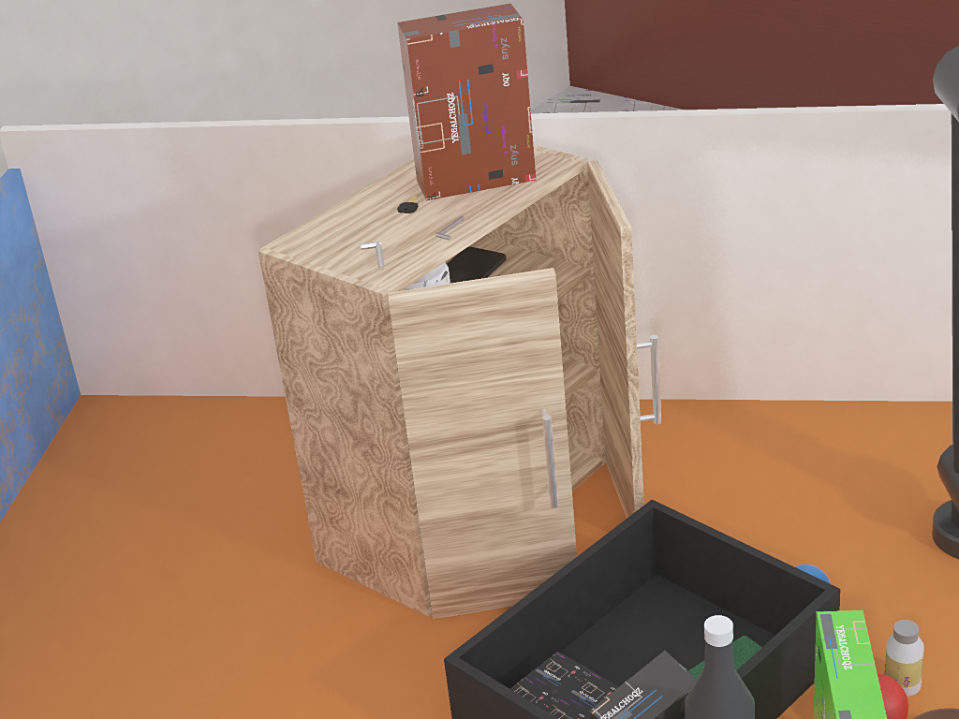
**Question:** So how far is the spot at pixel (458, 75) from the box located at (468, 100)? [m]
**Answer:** About 0.04 m

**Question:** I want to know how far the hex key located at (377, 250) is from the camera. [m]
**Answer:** About 2.02 m

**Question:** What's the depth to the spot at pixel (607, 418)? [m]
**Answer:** About 2.38 m

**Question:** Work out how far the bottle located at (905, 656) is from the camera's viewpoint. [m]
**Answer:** About 1.97 m

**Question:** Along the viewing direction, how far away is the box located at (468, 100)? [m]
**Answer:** About 2.08 m

